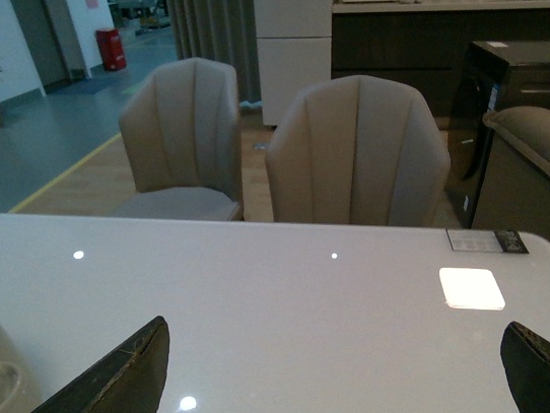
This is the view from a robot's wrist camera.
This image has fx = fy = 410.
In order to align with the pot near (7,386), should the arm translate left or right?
left
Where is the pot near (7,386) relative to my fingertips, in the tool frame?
left by 27.9 cm, then down by 22.9 cm, then forward by 17.6 cm
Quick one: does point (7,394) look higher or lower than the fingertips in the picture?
lower
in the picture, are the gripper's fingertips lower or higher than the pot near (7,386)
higher
